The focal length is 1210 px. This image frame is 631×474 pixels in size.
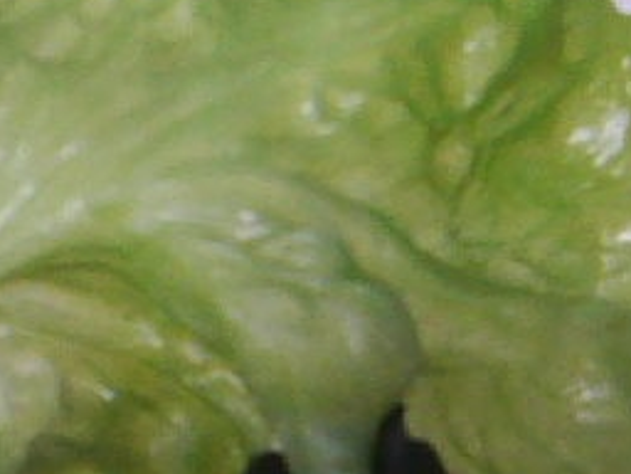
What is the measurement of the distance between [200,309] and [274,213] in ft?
0.040

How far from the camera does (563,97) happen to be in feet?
0.489

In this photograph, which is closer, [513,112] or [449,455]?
[449,455]

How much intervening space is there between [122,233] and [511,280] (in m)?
0.042

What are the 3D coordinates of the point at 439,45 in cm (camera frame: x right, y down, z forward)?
(1.5, -2.2, 14.1)

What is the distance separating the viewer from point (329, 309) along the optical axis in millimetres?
111

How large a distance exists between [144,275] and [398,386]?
0.091ft

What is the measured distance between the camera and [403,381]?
112 mm

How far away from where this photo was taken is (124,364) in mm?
124

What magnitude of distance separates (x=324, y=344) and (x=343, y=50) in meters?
0.041

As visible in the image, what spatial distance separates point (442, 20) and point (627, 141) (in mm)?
28

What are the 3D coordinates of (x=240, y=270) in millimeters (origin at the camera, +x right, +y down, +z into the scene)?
(-7, 3, 114)

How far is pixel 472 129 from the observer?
0.143 metres

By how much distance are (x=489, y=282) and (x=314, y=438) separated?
3.0cm

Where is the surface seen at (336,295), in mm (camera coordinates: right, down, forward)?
(2, 5, 113)

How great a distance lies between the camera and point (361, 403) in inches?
4.30

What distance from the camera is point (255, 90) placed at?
0.430 feet

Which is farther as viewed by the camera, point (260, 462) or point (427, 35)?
point (427, 35)

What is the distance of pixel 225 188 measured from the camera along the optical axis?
12.1 centimetres

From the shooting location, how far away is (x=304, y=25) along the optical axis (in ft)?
0.449
